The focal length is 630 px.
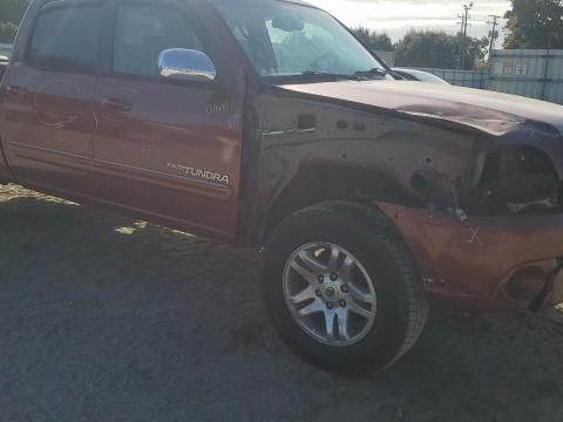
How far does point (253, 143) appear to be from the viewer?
3355 mm

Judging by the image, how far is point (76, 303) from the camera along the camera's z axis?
12.7ft

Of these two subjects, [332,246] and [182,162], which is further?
[182,162]

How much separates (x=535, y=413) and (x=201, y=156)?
2.07 metres

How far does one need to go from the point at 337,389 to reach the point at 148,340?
1.08 m

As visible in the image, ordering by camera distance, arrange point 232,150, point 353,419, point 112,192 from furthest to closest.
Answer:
point 112,192 > point 232,150 > point 353,419

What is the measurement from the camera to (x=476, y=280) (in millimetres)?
2736

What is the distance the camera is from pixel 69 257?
185 inches

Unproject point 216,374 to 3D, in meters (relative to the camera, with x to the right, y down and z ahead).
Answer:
(-0.32, 0.80, 3.11)

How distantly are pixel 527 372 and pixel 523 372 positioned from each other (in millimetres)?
18

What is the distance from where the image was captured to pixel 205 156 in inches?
138

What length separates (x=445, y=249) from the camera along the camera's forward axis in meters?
2.74

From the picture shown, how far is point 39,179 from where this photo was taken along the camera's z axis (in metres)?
4.60

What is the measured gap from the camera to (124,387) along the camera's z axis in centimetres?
297

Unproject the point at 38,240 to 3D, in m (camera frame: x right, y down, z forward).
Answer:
(-1.97, 0.24, 5.07)

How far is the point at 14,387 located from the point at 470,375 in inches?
85.9

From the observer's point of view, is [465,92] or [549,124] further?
[465,92]

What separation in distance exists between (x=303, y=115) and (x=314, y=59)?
0.90 meters

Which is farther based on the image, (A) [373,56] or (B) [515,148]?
(A) [373,56]

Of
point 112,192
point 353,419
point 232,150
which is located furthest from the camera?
point 112,192

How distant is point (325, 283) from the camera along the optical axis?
3.09m

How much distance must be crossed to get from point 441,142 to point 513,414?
4.07 feet

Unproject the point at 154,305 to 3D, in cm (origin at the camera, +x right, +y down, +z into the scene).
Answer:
(-78, 58, 390)
